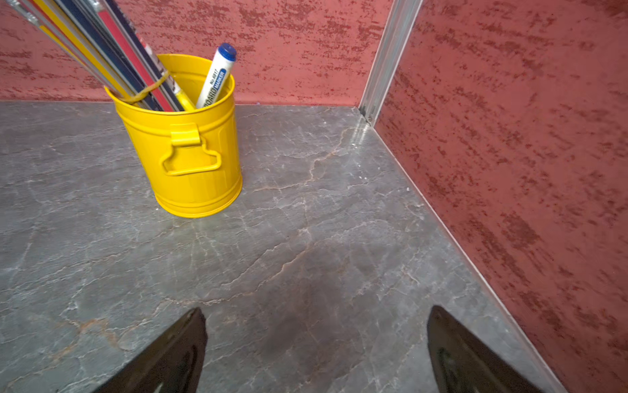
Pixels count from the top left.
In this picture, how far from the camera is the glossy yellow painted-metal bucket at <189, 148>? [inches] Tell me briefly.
Its depth is about 7.0 inches.
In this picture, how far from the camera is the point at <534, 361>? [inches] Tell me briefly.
Its depth is about 8.1 inches.
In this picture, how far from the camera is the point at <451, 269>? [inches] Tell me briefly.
Its depth is about 10.0 inches.
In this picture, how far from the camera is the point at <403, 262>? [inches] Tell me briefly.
Its depth is about 9.8 inches.
